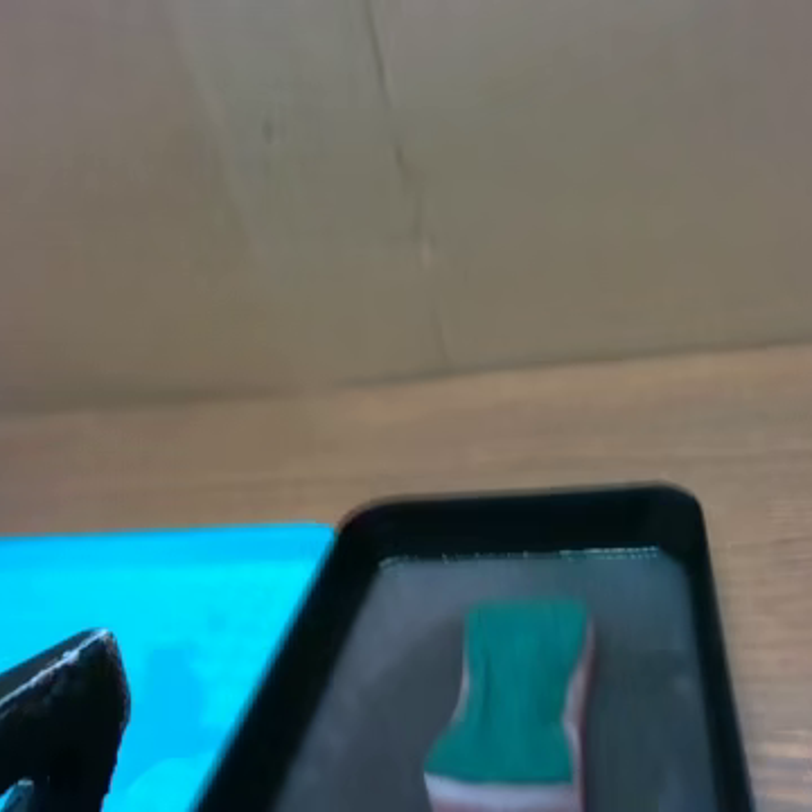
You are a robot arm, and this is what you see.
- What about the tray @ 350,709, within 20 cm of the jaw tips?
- No.
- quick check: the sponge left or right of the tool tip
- Right.
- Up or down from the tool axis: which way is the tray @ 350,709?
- Down.
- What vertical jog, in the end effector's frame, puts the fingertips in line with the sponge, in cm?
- Down: 15.5 cm.
